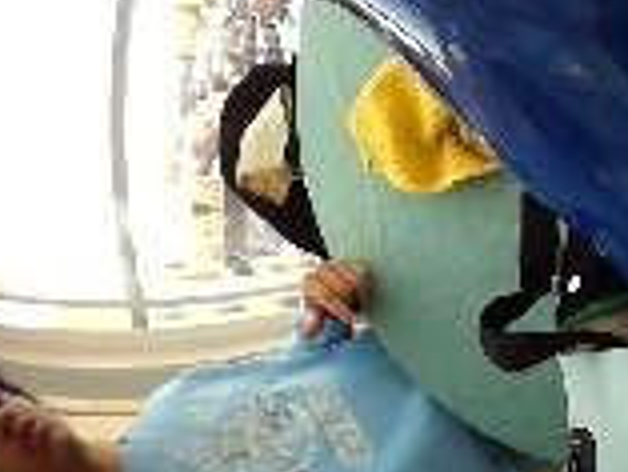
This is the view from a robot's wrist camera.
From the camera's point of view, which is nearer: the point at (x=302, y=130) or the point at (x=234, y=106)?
point at (x=302, y=130)

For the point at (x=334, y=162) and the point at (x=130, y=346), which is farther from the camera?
point at (x=130, y=346)

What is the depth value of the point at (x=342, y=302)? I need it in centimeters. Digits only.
40.9

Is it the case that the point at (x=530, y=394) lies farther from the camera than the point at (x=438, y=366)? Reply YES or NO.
NO

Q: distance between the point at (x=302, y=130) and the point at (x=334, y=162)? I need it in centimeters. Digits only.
14.4

